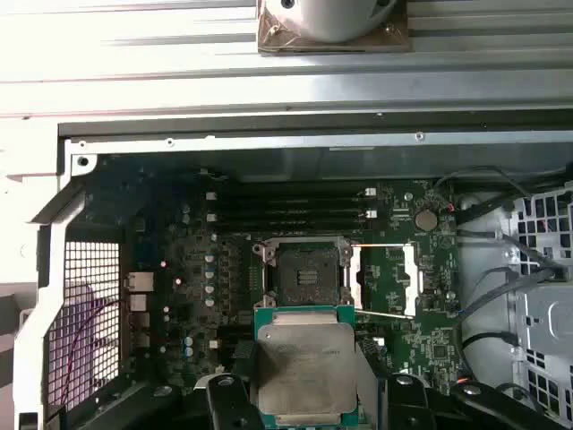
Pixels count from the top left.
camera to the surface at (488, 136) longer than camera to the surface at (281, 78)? No
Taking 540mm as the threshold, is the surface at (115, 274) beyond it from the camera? No
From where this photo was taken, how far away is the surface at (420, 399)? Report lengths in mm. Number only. 101
